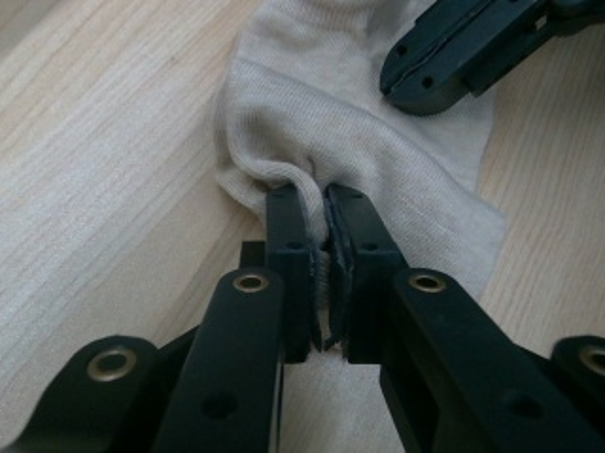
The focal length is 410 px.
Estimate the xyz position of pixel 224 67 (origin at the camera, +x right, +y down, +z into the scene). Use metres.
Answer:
(-0.025, -0.051, 0.128)

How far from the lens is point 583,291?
12.7 cm

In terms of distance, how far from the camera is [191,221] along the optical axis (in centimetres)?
10.9

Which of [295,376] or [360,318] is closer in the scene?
[360,318]

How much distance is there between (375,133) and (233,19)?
72 millimetres

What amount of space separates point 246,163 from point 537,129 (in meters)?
0.109

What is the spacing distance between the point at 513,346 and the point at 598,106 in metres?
0.139

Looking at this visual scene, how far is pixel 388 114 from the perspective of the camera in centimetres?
11.7

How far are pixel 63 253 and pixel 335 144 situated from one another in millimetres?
73

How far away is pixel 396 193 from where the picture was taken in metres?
0.099

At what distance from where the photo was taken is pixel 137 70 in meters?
0.121

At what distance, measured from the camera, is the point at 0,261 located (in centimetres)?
9.6

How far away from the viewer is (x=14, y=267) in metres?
0.096

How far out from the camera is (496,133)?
0.142 meters

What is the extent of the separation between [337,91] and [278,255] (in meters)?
0.062

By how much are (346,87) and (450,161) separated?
0.041 meters

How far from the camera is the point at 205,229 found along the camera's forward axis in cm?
10.9

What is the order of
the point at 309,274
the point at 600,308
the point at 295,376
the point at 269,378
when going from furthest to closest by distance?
the point at 600,308 → the point at 295,376 → the point at 309,274 → the point at 269,378

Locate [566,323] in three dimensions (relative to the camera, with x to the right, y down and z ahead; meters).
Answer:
(0.077, 0.028, 0.122)

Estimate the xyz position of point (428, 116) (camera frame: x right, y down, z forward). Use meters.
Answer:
(0.039, -0.034, 0.128)

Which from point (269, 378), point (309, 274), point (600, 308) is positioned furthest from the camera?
point (600, 308)

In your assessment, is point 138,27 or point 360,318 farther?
point 138,27
